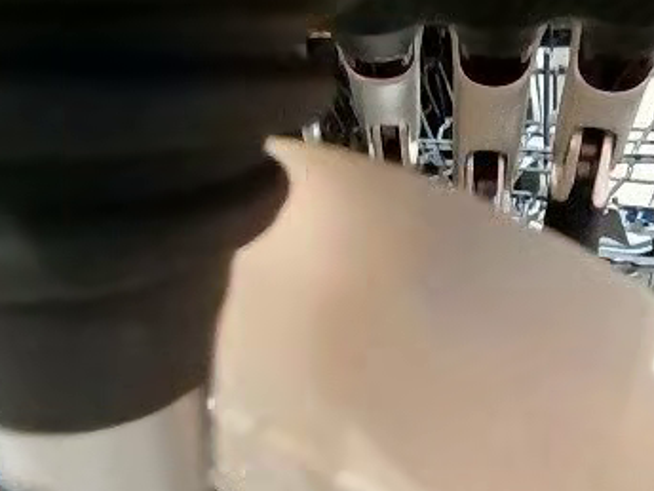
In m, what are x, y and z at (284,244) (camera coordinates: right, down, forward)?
(-0.007, 0.000, 0.099)

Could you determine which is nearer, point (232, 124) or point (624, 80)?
point (232, 124)

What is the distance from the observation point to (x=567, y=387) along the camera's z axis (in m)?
0.088

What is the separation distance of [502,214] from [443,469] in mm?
41

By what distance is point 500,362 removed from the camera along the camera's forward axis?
0.090m

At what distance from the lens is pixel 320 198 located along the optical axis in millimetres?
99

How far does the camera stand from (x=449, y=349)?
3.59 inches

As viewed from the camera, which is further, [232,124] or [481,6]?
[481,6]

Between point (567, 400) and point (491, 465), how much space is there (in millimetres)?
16

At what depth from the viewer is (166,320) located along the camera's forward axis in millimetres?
62

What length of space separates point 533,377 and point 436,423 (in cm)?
1.7

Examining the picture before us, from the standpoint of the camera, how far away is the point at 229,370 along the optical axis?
10.3 centimetres

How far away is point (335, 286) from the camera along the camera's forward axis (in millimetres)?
96

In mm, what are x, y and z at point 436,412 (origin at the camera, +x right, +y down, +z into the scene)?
(17, 26, 91)

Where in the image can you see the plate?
(580,490)

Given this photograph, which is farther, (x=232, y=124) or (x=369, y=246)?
(x=369, y=246)

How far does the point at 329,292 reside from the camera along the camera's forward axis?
96 mm
